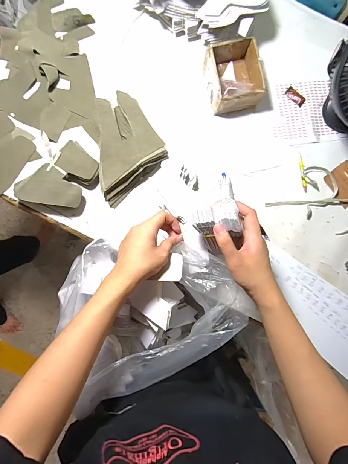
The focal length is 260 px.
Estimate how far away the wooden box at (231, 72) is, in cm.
56.6
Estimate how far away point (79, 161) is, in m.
0.52
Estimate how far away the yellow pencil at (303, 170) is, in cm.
57.8
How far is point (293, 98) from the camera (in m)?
0.60
